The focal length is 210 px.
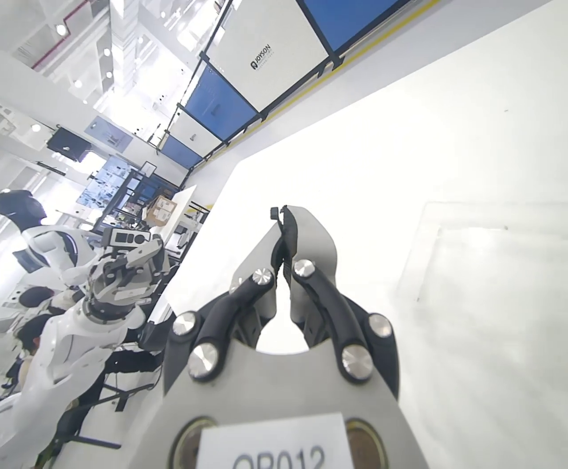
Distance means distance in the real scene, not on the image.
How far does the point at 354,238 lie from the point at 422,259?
0.08 metres

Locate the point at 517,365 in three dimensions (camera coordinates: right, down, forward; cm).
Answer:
(15.6, 9.6, 13.4)

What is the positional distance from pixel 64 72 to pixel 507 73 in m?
6.50

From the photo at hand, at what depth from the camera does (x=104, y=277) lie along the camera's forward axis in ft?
0.88

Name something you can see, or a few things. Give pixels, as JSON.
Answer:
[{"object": "faint clear rectangular sheet", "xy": [447, 249]}]

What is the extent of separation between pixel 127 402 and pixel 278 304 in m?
3.01

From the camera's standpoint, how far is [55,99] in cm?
379.2

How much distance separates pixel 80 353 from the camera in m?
0.31

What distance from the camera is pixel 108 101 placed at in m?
4.31

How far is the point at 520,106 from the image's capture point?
202 millimetres

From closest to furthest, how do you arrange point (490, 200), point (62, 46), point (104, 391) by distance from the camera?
1. point (490, 200)
2. point (104, 391)
3. point (62, 46)

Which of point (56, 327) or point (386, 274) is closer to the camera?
point (386, 274)

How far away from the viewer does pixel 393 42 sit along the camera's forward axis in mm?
1539

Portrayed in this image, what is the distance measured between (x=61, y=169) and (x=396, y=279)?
20.892 ft

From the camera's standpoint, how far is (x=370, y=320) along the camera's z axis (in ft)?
0.23

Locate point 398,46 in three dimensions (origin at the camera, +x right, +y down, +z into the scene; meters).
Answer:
(0.826, -1.309, 1.476)

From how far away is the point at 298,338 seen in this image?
0.26 m

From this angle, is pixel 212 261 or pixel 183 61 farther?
pixel 183 61
